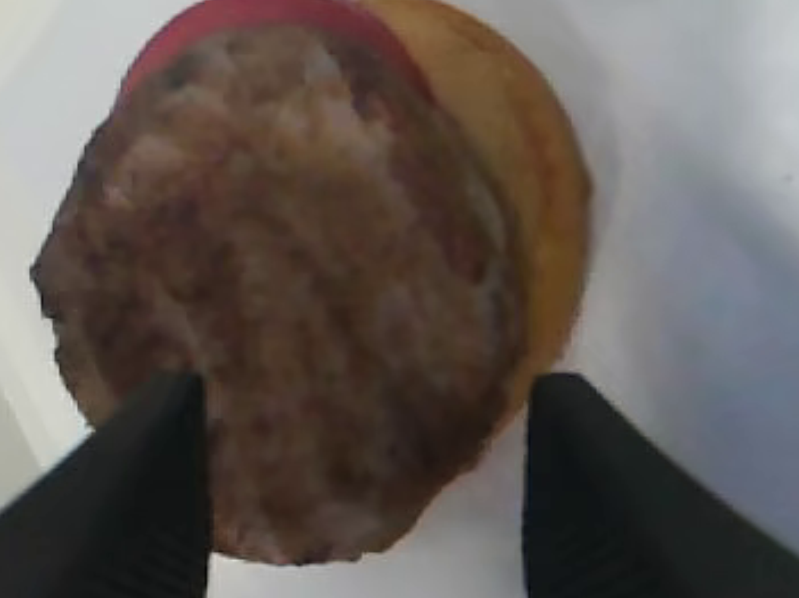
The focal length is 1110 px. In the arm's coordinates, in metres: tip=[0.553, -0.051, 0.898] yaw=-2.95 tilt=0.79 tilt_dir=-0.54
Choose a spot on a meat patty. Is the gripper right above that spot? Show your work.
Meat patty: pixel (281, 226)
Spot straight below the gripper: (641, 398)
Error right in the image: about -0.040 m
Error up in the image: about 0.027 m
Image right, in the arm's axes = (cos(yaw), sin(yaw)) = (cos(-2.95), sin(-2.95)) = (-0.982, -0.190)
Image up, in the arm's axes = (-sin(yaw), cos(yaw)) = (0.190, -0.982)
Move = error right * image right + error up * image up = -0.040 * (-0.982, -0.190) + 0.027 * (0.190, -0.982) = (0.044, -0.019) m
Target = tip + move = (0.553, -0.051) + (0.044, -0.019) = (0.597, -0.070) m
Length of the move = sqrt(0.044^2 + (-0.019)^2) = 0.048 m
Lined up (within 0.02 m)? 0.048 >= 0.02, so no
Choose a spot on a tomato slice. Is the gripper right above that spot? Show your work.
Tomato slice: pixel (340, 19)
Spot straight below the gripper: (641, 398)
Error right in the image: about -0.041 m
Error up in the image: about 0.064 m
Image right, in the arm's axes = (cos(yaw), sin(yaw)) = (cos(-2.95), sin(-2.95)) = (-0.982, -0.190)
Image up, in the arm's axes = (-sin(yaw), cos(yaw)) = (0.190, -0.982)
Move = error right * image right + error up * image up = -0.041 * (-0.982, -0.190) + 0.064 * (0.190, -0.982) = (0.052, -0.055) m
Target = tip + move = (0.553, -0.051) + (0.052, -0.055) = (0.605, -0.106) m
Length of the move = sqrt(0.052^2 + (-0.055)^2) = 0.076 m
Lined up (within 0.02 m)? 0.076 >= 0.02, so no
